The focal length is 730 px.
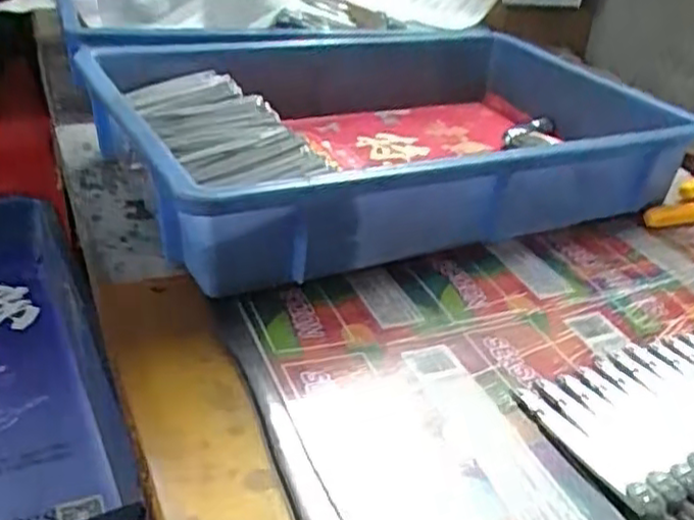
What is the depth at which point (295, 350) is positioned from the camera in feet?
1.318

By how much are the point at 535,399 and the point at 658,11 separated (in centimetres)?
53.6

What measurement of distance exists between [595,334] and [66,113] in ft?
1.651

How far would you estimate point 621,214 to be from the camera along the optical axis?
1.843 ft

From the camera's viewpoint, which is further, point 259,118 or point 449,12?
point 449,12

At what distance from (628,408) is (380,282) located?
169 millimetres

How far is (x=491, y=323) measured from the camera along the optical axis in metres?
0.438

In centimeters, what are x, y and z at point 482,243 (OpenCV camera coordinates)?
(9.5, -1.2, 50.5)

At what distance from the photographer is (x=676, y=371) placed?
1.329 ft

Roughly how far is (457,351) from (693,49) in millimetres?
531

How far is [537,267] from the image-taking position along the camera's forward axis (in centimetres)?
49.7

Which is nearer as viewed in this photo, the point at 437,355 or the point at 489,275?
the point at 437,355

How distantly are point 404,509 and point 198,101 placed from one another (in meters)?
0.333

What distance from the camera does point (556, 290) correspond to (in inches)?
18.68

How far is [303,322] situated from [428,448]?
0.117 m

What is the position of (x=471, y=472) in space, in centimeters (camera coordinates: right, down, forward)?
(5.8, 9.9, 33.6)

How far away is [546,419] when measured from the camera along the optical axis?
36.5 cm

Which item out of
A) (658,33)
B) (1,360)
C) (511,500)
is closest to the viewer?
(511,500)

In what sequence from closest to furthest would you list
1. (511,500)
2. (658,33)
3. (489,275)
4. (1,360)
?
(511,500) < (489,275) < (1,360) < (658,33)

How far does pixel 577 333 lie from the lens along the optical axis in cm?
43.4

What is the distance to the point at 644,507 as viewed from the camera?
31.8cm

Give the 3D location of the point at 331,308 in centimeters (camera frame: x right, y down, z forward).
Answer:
(-0.9, 2.9, 43.6)
